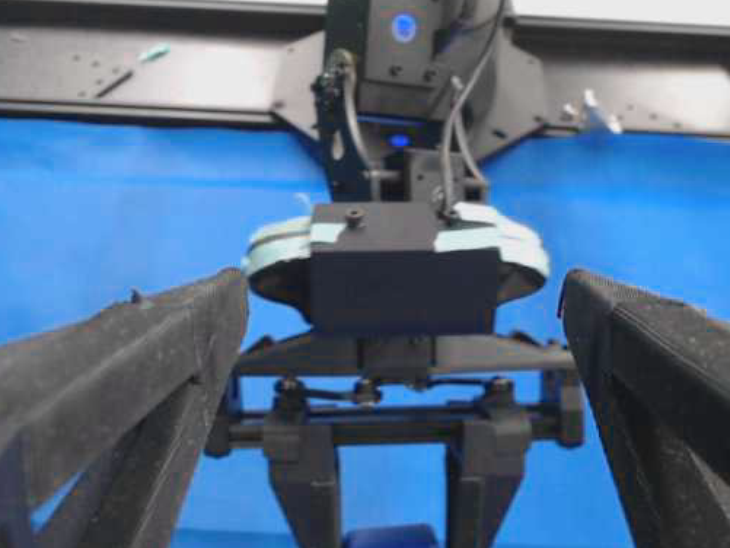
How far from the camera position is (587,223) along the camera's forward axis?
0.623m

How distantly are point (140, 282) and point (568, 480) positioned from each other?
28.3cm

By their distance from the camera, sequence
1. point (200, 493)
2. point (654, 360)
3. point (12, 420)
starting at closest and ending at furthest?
point (12, 420), point (654, 360), point (200, 493)

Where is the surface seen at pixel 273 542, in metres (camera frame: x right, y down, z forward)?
(-0.044, 0.129, 0.449)

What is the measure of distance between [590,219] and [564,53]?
0.745ft

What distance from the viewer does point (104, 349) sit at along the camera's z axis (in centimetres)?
11.8

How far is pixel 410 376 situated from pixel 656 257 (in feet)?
1.141

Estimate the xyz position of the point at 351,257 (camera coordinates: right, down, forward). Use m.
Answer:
(-0.004, -0.005, 0.257)

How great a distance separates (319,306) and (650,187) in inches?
17.53

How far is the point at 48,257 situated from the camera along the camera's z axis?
1.942 ft

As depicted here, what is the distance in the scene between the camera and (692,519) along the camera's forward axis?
0.125m

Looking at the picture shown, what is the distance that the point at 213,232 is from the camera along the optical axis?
61.1cm

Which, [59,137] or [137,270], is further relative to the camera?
[59,137]

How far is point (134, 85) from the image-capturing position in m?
0.743

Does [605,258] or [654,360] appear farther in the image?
[605,258]

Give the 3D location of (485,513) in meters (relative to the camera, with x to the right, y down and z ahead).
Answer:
(0.044, 0.086, 0.335)

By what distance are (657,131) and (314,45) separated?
0.273 metres

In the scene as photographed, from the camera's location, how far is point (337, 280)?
0.856 ft

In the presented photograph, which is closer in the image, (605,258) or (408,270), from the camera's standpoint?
(408,270)

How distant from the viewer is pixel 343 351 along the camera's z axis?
0.995 ft

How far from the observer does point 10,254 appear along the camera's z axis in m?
0.592

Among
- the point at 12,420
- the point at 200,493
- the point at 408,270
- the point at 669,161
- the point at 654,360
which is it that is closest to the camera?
the point at 12,420
